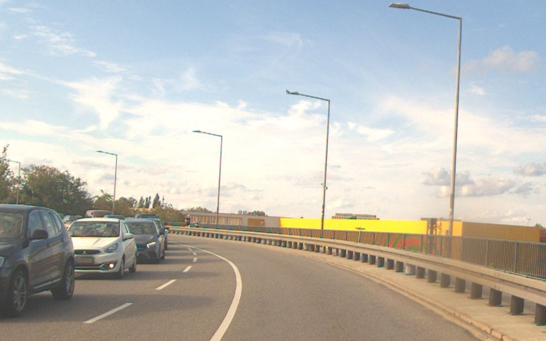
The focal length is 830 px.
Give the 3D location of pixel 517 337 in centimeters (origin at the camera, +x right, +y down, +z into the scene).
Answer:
(314, 205, 1042)

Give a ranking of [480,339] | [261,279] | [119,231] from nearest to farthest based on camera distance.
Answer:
1. [480,339]
2. [261,279]
3. [119,231]

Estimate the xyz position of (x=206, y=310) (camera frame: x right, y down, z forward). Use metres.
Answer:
(-1.11, 2.25, 14.15)

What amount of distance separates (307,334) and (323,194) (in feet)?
127

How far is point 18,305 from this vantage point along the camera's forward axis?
43.0 feet

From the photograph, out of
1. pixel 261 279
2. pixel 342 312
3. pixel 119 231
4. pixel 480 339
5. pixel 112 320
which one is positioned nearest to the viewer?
pixel 480 339

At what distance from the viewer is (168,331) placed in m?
11.5

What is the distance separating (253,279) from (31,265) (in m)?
8.52

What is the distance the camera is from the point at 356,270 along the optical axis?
25.8 meters

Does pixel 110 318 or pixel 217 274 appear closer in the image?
pixel 110 318

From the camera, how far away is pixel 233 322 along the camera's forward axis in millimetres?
12554

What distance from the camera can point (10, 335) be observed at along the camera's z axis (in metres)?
11.2

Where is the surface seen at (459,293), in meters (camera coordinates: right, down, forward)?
(3.81, 2.39, 16.72)

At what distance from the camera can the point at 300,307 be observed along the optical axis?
48.2ft

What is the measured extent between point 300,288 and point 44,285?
21.0ft

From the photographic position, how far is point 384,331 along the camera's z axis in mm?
11425

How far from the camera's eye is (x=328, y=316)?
13.2m

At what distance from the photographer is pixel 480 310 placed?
13.5 m

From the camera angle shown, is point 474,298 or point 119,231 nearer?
point 474,298

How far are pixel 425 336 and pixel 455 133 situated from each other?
19031 mm

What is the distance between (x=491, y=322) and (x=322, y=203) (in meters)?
37.8

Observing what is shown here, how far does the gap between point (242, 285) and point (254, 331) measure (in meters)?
8.37

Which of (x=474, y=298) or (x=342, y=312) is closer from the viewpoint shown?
(x=342, y=312)
